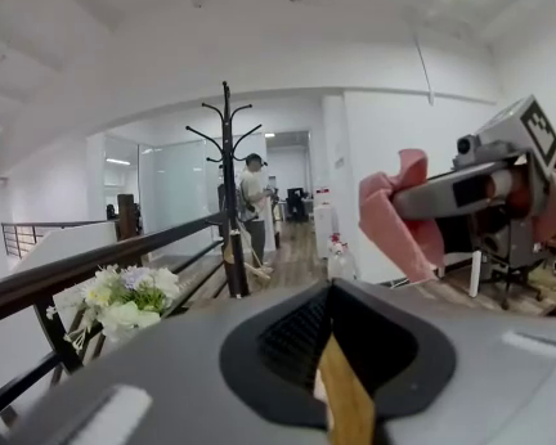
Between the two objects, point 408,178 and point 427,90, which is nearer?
point 408,178

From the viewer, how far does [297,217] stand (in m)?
5.724

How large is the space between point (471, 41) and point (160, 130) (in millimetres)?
5997

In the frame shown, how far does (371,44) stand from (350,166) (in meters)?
1.467

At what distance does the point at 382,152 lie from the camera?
1.664 metres

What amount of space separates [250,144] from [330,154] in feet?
5.557

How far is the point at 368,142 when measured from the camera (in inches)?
65.58

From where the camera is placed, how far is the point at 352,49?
4.785 feet

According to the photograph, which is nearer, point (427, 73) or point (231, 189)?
point (231, 189)

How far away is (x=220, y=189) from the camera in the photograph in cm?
192.9

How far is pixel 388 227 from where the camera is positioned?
12.1 cm

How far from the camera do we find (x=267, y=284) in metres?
2.663

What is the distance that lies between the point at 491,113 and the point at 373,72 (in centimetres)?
185.2

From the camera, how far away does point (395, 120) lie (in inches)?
62.13

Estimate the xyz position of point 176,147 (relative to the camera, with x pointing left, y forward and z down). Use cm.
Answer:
(225.1, 394.4, -153.3)

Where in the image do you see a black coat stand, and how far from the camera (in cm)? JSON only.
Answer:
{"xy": [228, 189], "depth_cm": 100.6}

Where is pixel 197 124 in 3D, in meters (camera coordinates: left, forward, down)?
(1.760, 3.721, -1.965)

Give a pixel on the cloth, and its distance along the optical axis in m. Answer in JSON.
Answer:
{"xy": [382, 217], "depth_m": 0.123}

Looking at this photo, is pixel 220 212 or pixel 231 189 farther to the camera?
pixel 220 212
